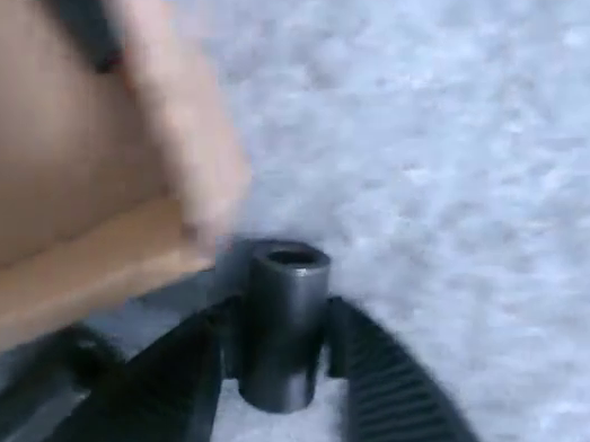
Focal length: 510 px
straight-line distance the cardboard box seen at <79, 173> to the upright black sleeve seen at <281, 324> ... 54 millimeters
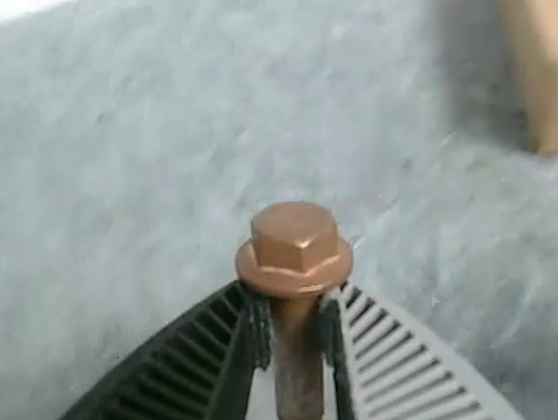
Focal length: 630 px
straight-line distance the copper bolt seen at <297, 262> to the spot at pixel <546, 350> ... 154 millimeters
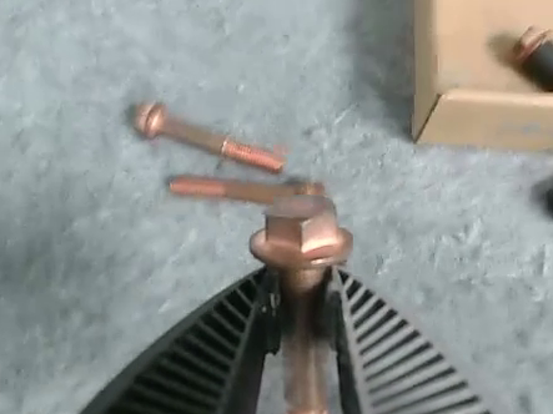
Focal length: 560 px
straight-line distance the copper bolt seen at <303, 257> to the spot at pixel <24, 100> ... 235 millimeters
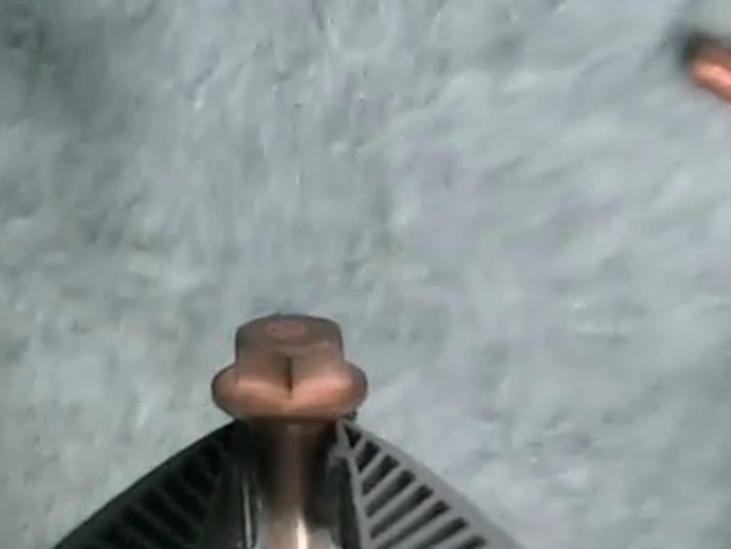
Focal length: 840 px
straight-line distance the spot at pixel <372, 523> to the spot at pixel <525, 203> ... 104 millimeters
